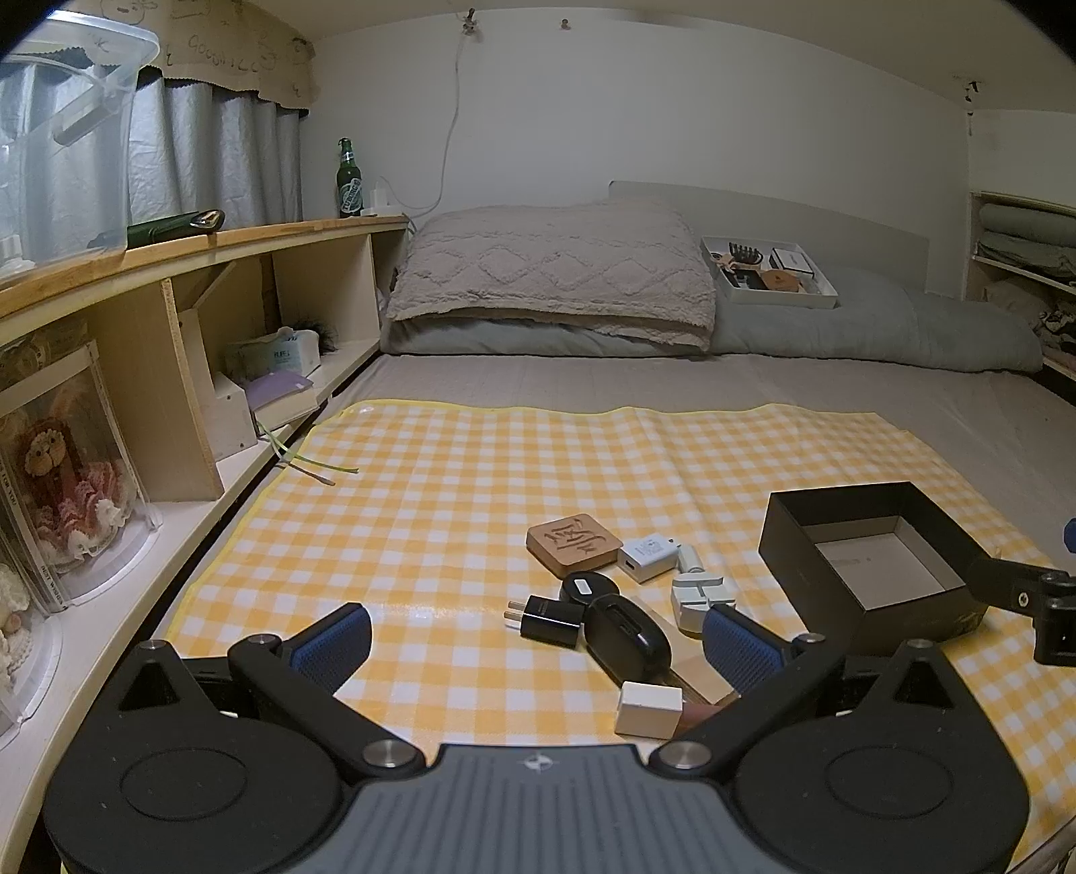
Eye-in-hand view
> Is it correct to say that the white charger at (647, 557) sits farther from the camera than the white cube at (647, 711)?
Yes
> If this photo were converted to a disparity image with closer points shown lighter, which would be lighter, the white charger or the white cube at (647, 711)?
The white cube
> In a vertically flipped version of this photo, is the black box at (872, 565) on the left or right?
Right
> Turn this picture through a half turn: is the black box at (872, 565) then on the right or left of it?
Left
